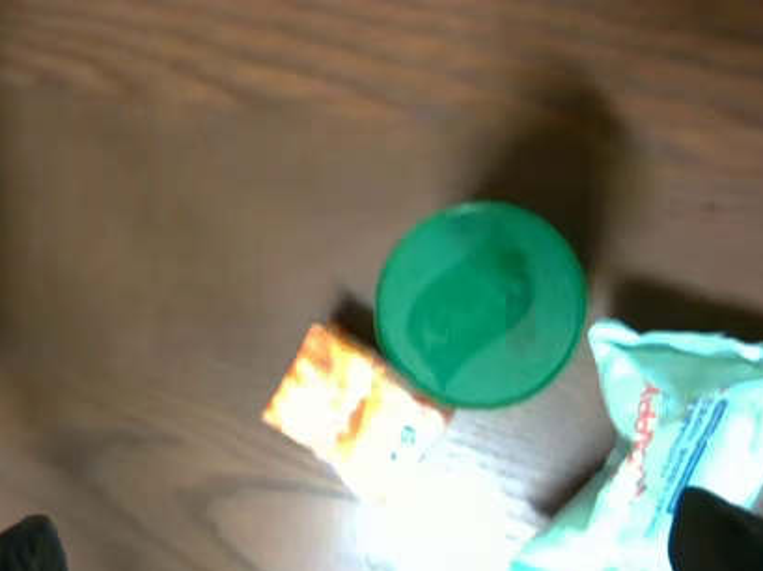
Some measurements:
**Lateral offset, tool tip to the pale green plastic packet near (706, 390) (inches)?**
5.0 in right

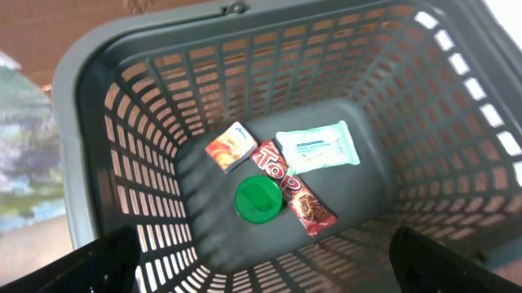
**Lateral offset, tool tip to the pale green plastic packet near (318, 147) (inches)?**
3.7 in right

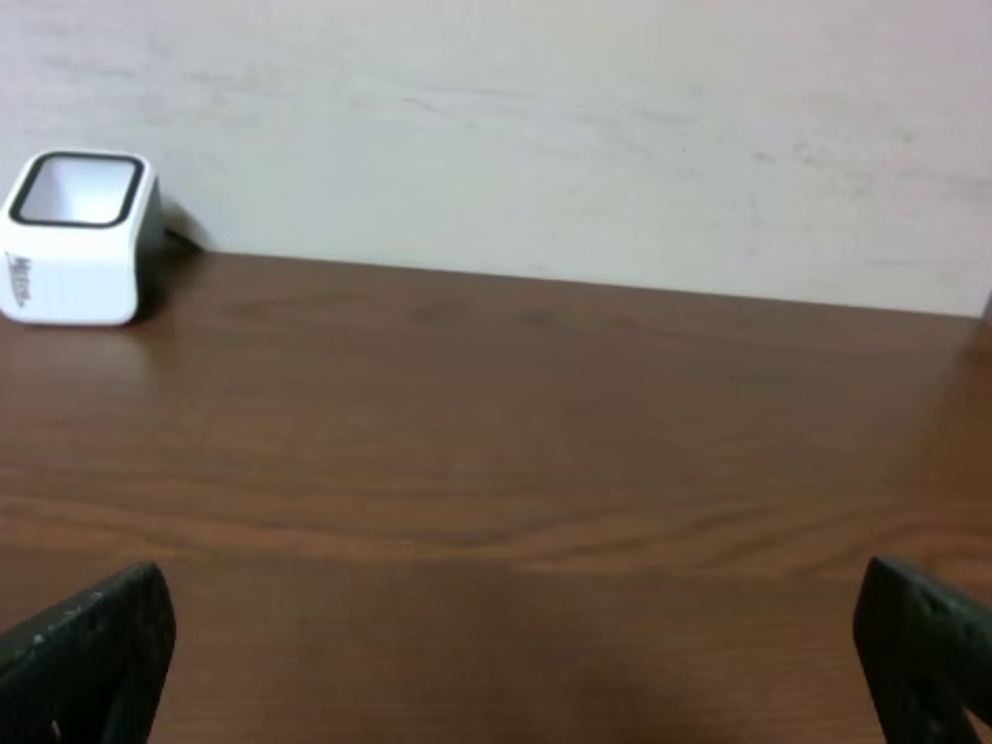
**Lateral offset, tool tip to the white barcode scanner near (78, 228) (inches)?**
10.6 in left

